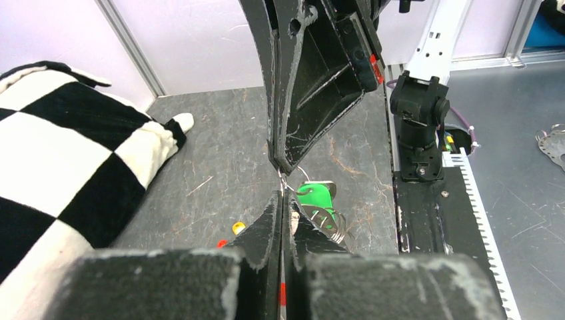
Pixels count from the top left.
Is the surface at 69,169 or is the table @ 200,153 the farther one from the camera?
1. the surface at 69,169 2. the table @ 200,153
2.

